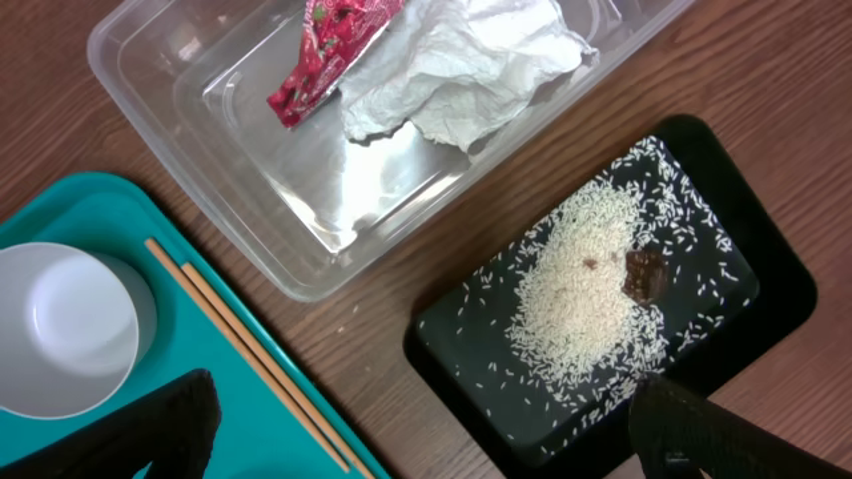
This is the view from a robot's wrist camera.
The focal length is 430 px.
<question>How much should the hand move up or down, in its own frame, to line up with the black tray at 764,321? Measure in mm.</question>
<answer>down 134 millimeters</answer>
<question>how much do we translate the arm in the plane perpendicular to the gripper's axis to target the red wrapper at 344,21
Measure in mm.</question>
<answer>left 54 millimeters, then up 83 millimeters</answer>
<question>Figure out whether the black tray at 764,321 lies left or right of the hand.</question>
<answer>right</answer>
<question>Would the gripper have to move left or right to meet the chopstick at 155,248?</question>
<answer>left</answer>
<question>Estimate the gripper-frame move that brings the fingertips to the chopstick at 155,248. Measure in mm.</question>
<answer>left 204 millimeters, then down 71 millimeters, then forward 219 millimeters</answer>
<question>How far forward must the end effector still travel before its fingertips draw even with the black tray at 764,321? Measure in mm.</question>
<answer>217 millimeters</answer>
